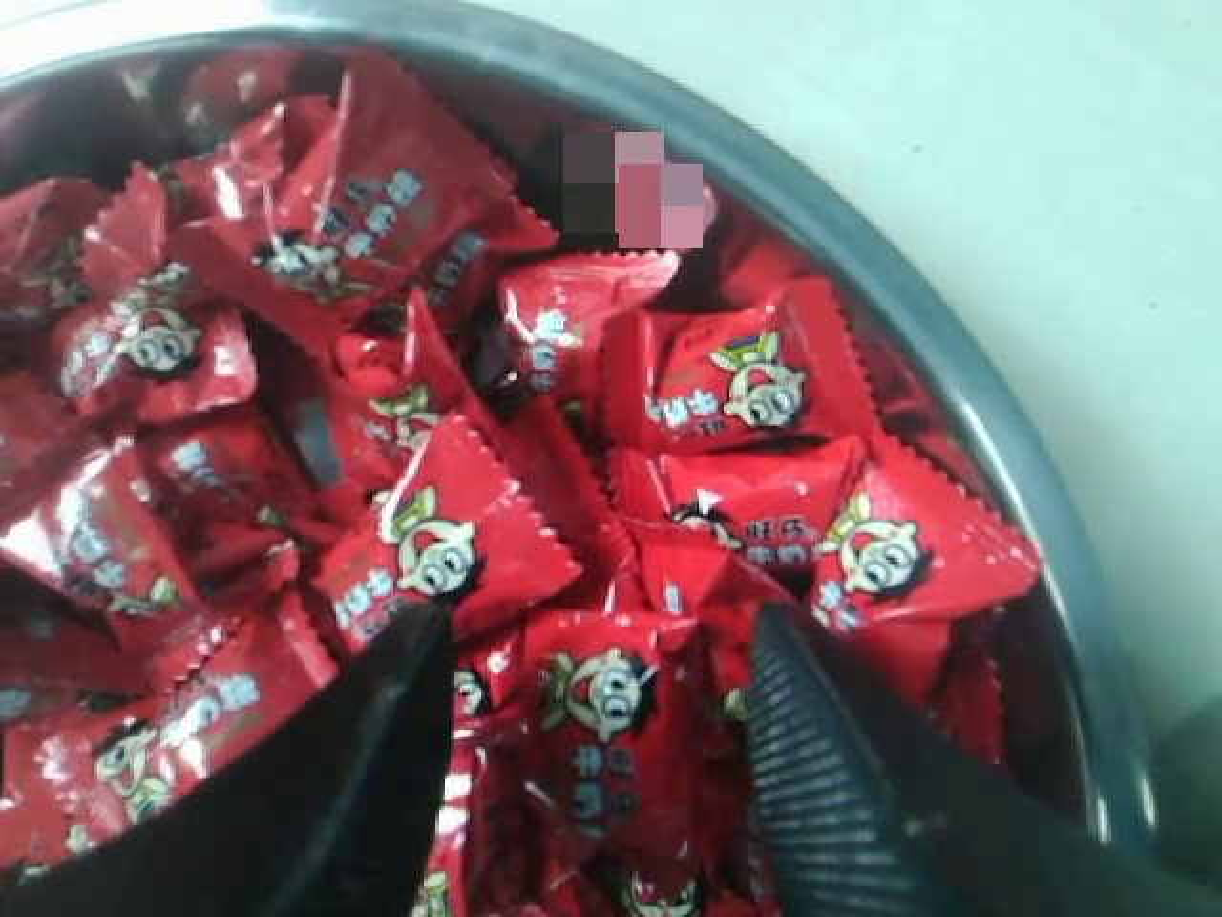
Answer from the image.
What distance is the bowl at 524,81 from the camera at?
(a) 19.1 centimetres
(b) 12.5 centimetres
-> (b) 12.5 centimetres
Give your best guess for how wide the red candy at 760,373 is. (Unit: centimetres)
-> 2.0 centimetres
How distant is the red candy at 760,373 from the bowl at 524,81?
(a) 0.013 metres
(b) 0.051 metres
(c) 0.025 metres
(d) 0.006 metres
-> (b) 0.051 metres
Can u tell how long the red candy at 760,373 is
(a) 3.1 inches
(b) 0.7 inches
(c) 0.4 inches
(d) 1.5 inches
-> (d) 1.5 inches
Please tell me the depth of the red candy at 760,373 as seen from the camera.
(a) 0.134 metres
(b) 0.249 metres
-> (a) 0.134 metres
